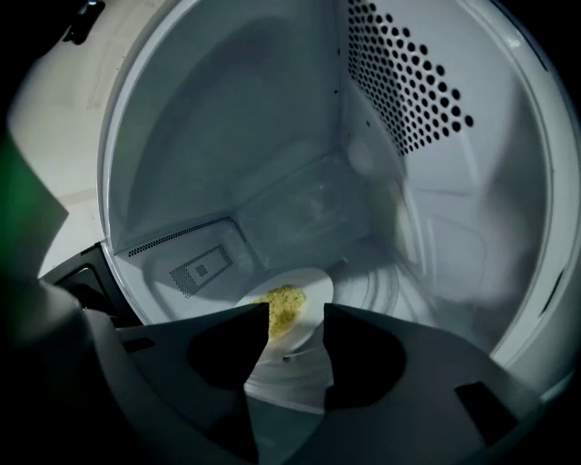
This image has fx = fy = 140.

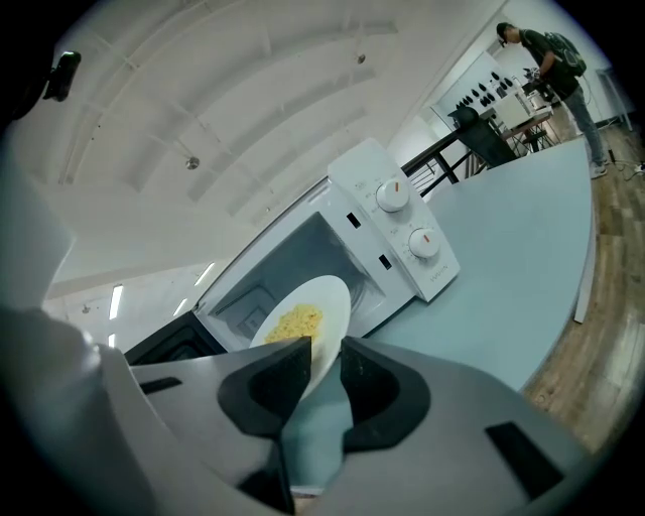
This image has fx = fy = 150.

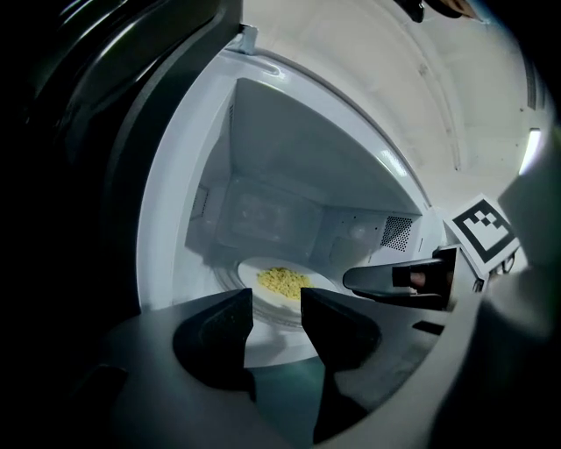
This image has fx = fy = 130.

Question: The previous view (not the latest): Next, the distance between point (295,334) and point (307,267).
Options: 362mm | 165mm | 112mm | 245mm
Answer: 362mm

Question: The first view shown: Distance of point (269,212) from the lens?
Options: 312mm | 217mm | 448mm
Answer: 312mm

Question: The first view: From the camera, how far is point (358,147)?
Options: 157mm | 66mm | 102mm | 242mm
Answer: 102mm

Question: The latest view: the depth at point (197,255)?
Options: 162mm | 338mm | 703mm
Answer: 162mm

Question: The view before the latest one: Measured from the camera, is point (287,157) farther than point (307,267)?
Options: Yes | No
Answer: Yes

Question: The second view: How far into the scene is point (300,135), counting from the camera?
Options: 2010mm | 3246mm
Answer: 3246mm

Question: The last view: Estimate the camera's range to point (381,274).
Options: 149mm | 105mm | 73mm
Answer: 105mm

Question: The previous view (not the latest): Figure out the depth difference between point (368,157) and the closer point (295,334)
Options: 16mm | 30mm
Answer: 30mm

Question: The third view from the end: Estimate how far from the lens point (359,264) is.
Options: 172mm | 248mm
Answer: 172mm

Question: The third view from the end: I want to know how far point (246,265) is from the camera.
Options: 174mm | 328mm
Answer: 328mm

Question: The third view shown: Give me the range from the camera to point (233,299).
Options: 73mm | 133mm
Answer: 73mm

